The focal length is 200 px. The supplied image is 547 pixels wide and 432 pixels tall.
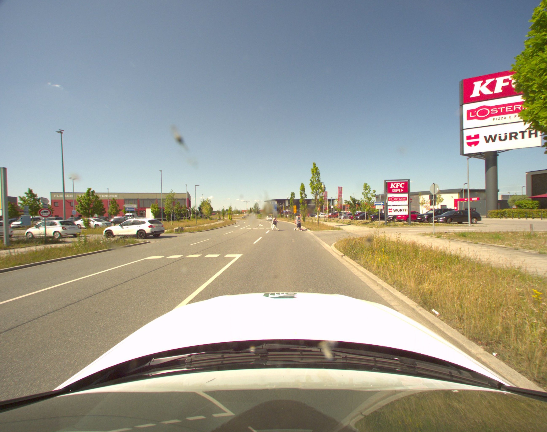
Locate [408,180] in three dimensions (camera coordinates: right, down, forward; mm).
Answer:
(12948, -3354, 19310)

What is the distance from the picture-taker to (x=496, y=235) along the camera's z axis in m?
9.30

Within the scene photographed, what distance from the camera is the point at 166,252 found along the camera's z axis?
898 cm

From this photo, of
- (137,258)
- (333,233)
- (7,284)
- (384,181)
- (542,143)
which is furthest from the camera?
(384,181)

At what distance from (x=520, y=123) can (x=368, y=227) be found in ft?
60.3

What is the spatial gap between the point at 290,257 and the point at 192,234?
1421 centimetres

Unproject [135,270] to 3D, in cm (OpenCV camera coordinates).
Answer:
(-405, 157, 613)

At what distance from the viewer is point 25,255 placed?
941 centimetres

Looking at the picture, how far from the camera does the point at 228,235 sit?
16.1 m

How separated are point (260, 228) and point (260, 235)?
7140 millimetres

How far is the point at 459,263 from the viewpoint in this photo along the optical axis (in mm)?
5130

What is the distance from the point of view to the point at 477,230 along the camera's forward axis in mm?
13336

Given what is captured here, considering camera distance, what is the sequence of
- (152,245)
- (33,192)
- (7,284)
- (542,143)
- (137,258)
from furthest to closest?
1. (33,192)
2. (152,245)
3. (137,258)
4. (7,284)
5. (542,143)

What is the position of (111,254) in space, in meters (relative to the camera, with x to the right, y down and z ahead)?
(-7.47, 1.72, 9.61)

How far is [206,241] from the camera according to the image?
12.7 m

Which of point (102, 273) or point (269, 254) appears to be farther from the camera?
point (269, 254)

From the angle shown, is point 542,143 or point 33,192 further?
point 33,192

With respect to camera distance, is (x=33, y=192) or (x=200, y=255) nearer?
(x=200, y=255)

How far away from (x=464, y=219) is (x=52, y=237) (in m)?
35.6

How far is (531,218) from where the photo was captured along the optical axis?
24319 mm

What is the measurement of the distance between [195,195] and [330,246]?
1270 inches

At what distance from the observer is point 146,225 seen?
15.8m

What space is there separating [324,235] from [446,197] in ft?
162
